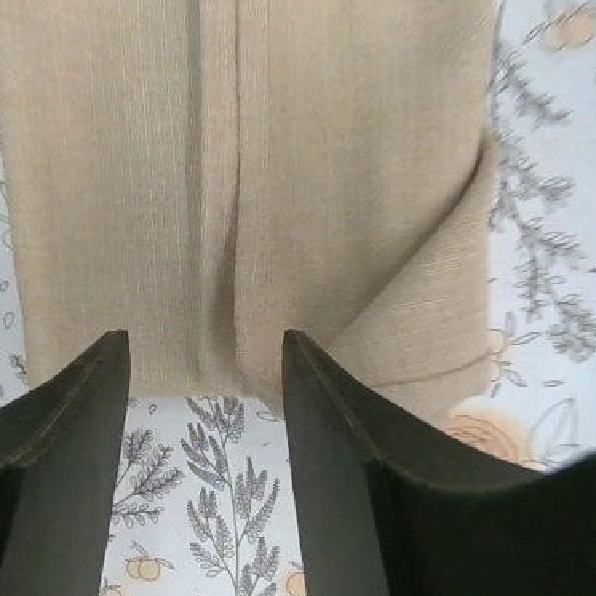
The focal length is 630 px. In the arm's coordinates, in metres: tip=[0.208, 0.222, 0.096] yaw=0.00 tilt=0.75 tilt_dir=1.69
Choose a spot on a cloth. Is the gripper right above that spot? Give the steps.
Cloth: pixel (243, 59)
Going straight down, the gripper lands at: (227, 297)
Error right in the picture ≈ 0.004 m
Error up in the picture ≈ 0.079 m
Picture right, in the arm's axes = (cos(yaw), sin(yaw)) = (cos(0.00), sin(0.00)) = (1.000, 0.000)
Picture up, in the arm's axes = (-sin(yaw), cos(yaw)) = (0.000, 1.000)
Move = error right × picture right + error up × picture up = 0.004 × (1.000, 0.000) + 0.079 × (0.000, 1.000) = (0.004, 0.079) m
Target = tip + move = (0.208, 0.222) + (0.004, 0.079) = (0.212, 0.301) m
Distance to move = √(0.004² + 0.079²) = 0.079 m
Lined up (within 0.02 m)? 0.079 ≥ 0.02, so no
